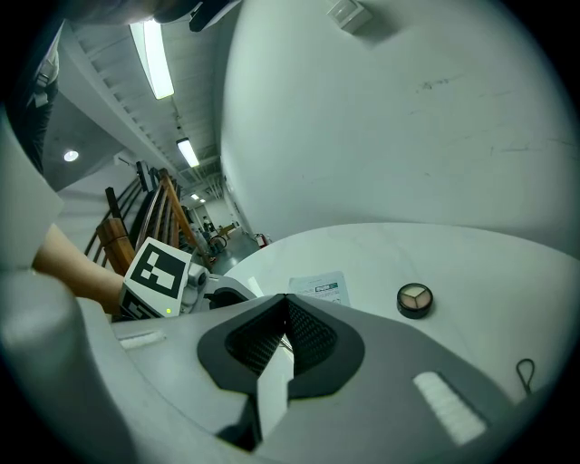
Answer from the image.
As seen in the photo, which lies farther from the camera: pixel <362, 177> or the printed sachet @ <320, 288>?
pixel <362, 177>
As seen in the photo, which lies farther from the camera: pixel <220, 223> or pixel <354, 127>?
pixel <220, 223>
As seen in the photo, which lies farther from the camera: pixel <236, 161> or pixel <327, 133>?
pixel <236, 161>
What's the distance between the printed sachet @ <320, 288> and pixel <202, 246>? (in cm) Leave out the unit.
333.8
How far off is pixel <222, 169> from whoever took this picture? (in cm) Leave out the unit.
309.1
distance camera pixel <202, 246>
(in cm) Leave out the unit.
287.2
